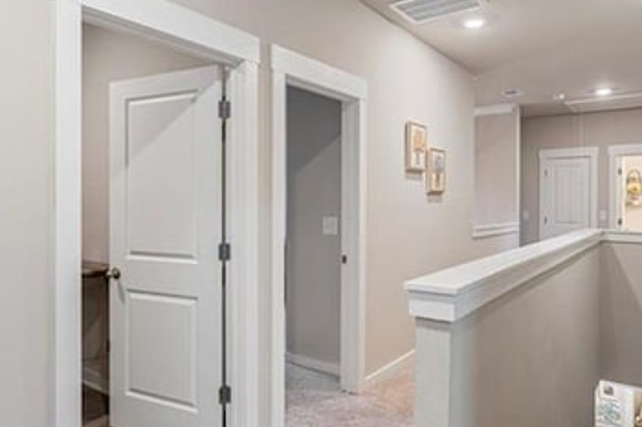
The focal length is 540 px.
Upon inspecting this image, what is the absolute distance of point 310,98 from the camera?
4205 millimetres

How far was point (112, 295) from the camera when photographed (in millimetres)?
3078

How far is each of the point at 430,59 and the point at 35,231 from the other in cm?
364

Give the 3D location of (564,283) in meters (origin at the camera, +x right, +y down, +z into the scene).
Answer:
(1.44, 0.41, 3.21)

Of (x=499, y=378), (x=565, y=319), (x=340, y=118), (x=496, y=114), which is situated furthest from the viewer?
(x=496, y=114)

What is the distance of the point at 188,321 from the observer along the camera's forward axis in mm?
2765

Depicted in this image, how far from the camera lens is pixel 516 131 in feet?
24.9

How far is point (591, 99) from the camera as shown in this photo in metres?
7.15

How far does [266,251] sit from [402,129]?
184 centimetres

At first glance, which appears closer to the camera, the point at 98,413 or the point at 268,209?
the point at 268,209

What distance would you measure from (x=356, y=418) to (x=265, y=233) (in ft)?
4.22

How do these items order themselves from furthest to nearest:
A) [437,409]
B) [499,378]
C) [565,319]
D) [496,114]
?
1. [496,114]
2. [565,319]
3. [499,378]
4. [437,409]

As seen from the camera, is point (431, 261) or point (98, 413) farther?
point (431, 261)

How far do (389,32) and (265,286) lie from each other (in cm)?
224

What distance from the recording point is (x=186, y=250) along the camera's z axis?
278 centimetres

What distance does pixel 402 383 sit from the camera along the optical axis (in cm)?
388

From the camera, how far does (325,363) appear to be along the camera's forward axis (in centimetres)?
418

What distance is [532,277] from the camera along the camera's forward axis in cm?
251

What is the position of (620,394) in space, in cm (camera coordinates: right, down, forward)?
(402, 244, 727)

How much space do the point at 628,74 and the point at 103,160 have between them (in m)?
5.31

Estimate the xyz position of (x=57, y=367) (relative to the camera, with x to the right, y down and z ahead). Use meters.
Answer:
(-0.90, 0.53, 1.85)

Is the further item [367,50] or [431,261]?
[431,261]

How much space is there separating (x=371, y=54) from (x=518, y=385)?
2383 mm
